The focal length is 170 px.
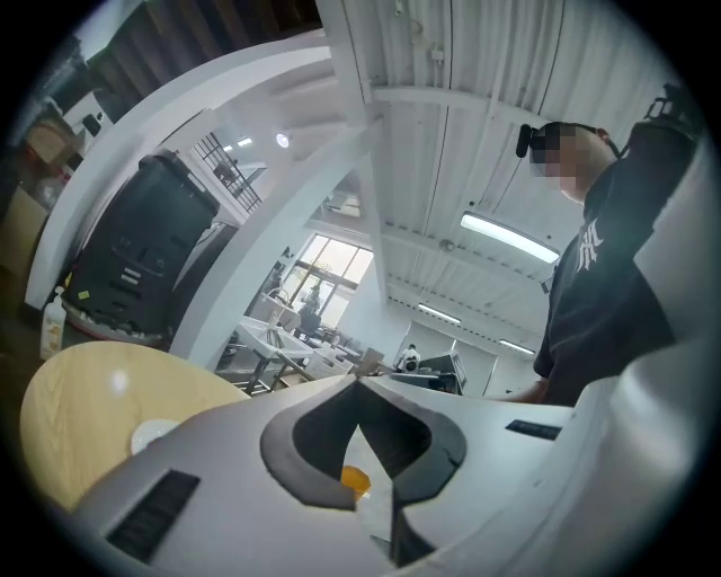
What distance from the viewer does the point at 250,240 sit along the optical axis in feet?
2.380

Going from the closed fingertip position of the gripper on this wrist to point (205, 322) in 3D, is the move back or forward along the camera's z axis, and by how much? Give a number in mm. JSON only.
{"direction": "forward", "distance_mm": 497}

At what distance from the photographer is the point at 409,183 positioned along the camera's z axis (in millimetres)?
1589

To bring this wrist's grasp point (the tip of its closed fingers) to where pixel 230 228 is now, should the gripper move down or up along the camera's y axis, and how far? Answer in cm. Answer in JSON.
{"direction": "up", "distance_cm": 45.2}

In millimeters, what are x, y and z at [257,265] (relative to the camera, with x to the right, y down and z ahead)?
(-521, -110, 780)

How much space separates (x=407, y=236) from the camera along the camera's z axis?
2.211 m

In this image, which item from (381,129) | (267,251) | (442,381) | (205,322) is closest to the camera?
(442,381)

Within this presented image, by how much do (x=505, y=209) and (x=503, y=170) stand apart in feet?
1.296

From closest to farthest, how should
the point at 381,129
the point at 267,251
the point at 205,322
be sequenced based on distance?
the point at 205,322 → the point at 267,251 → the point at 381,129

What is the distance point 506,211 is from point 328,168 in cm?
163.7

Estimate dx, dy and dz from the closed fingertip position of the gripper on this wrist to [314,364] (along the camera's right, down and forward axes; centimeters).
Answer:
(-28.3, 41.3, 84.5)

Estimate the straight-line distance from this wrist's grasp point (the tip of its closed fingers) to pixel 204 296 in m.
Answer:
0.945

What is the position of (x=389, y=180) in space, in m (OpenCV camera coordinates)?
(0.310, -1.159, 1.665)

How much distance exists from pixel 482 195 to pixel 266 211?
1.788 meters

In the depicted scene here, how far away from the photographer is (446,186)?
1420mm

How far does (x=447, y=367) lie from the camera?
0.685 feet

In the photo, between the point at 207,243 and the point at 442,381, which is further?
the point at 207,243

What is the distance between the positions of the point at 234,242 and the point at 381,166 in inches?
60.74

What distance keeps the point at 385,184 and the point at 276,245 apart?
1.462m

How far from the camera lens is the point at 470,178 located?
1.221m

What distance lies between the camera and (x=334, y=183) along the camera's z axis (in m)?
1.023

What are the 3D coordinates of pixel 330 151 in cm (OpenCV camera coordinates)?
(-19.5, -88.0, 92.4)

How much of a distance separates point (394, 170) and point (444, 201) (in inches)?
23.82

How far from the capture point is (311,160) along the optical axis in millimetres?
923

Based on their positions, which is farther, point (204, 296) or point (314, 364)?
point (314, 364)

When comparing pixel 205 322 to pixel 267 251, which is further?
pixel 267 251

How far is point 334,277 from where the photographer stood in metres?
3.320
